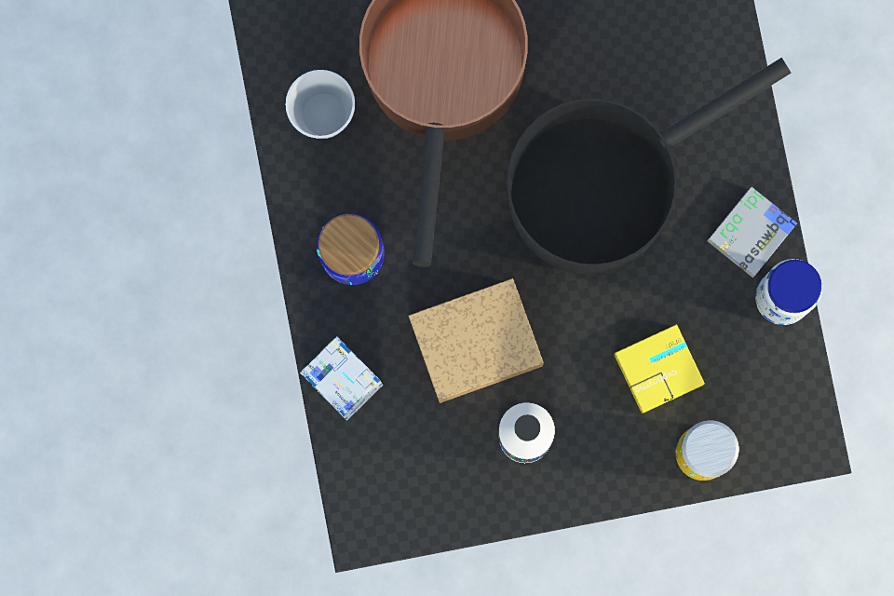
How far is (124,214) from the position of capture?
4281 millimetres

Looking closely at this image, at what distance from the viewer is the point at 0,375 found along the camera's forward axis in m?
4.259

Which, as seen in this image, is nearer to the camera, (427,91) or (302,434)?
(427,91)

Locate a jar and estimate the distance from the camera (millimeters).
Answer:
(350, 249), 3270 millimeters

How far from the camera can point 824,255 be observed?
425.7 cm

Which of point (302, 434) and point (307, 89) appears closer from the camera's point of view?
point (307, 89)

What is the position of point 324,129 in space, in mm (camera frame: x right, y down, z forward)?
(-149, -205, 3381)

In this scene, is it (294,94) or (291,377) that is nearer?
(294,94)

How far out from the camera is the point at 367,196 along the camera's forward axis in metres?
3.376

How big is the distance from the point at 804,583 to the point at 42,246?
1277 millimetres

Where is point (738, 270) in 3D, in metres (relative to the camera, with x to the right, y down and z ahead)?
(0.353, -0.033, 3.359)

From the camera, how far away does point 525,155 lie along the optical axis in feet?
11.068

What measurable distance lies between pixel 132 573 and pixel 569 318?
3.747ft

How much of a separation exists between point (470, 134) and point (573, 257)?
0.195 m

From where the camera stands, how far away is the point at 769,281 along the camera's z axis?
3.216 meters

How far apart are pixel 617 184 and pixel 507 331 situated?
0.233m

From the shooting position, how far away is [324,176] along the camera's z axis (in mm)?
3379

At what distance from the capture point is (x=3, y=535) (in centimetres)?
423.4
